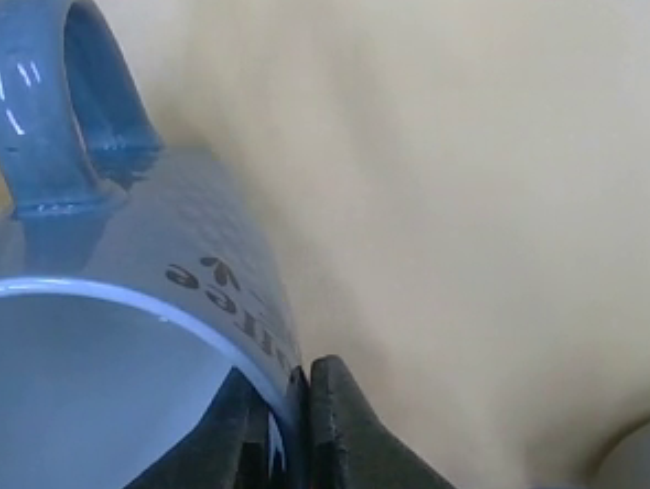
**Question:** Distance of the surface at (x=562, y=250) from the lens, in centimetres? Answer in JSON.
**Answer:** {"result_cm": 21}

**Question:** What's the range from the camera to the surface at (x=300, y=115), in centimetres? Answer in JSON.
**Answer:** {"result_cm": 20}

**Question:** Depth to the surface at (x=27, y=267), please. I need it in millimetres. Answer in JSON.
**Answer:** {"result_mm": 111}

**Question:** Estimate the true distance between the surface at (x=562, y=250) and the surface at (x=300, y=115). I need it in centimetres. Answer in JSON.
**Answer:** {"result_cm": 7}

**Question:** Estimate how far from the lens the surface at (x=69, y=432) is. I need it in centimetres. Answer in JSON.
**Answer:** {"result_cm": 16}

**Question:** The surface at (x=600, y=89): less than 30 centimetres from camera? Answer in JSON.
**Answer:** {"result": true}

